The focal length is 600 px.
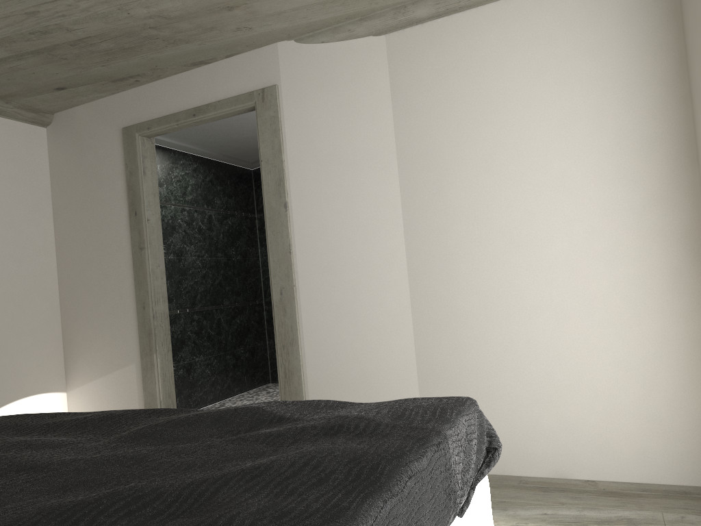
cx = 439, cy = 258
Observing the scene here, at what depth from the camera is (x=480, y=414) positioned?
184 cm

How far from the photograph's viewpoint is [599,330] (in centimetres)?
318

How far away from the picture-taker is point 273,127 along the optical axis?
3913 millimetres

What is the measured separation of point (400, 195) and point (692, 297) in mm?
1758

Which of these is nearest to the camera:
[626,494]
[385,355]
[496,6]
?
[626,494]

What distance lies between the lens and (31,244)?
469cm

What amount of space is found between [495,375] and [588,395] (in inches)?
21.0

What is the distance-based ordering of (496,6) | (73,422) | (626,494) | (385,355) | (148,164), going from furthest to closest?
(148,164), (385,355), (496,6), (626,494), (73,422)

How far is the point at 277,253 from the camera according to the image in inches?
154

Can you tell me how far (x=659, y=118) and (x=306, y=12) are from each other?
2.10 metres

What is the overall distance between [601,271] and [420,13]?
183 centimetres

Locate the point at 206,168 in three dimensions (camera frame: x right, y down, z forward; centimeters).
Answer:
(-271, -105, 692)

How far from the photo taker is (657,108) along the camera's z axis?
3046mm

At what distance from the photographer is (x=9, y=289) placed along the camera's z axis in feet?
14.7

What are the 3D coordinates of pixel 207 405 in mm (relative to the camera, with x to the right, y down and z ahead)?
(-2539, 1607, 6530)

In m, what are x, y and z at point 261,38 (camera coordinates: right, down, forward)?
(-1.14, -1.41, 3.82)

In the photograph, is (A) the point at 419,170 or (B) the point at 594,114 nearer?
(B) the point at 594,114

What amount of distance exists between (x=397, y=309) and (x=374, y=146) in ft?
3.36

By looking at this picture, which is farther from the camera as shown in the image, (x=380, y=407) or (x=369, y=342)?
(x=369, y=342)

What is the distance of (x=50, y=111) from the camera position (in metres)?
4.84

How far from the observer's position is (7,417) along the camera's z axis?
229 cm

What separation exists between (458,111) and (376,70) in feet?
2.06

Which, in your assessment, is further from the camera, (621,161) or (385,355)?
(385,355)
